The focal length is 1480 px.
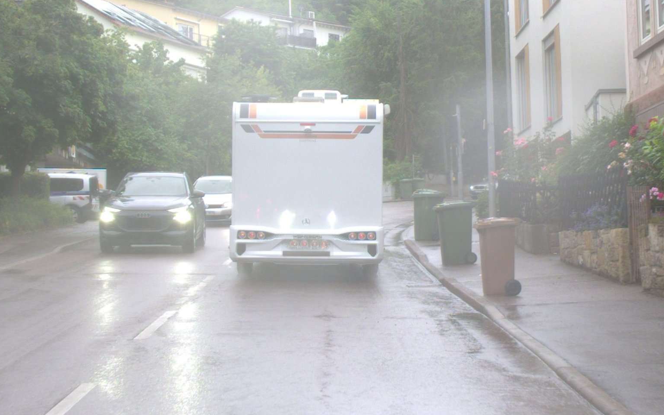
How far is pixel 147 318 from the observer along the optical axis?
16.3 metres

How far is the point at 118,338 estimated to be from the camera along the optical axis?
1431 cm

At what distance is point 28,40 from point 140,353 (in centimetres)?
2412

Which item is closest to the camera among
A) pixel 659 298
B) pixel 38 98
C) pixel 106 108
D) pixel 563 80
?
pixel 659 298

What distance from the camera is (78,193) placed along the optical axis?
171 feet

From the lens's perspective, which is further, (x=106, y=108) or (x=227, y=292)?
(x=106, y=108)

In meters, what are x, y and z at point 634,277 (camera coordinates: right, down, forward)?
(3.73, 0.86, 18.23)

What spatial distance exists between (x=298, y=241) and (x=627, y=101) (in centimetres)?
1269

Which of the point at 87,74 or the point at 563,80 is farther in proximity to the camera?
the point at 563,80

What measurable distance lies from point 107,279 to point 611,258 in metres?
7.47

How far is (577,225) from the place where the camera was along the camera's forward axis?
2268 centimetres

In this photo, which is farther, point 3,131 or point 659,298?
point 3,131

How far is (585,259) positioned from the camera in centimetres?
2191

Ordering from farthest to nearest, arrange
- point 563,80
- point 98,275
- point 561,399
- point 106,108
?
point 563,80, point 106,108, point 98,275, point 561,399

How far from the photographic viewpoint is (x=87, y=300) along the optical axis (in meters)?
18.8

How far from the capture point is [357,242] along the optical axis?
2093cm

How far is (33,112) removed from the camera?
3327 cm

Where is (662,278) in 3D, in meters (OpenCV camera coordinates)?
(3.72, 0.80, 16.67)

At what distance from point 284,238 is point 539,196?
7.31 metres

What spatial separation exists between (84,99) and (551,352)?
23.7 meters

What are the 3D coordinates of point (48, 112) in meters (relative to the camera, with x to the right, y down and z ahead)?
(-6.49, -2.15, 33.75)

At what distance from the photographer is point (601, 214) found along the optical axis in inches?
789

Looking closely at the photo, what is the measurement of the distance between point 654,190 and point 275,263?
18.1 feet
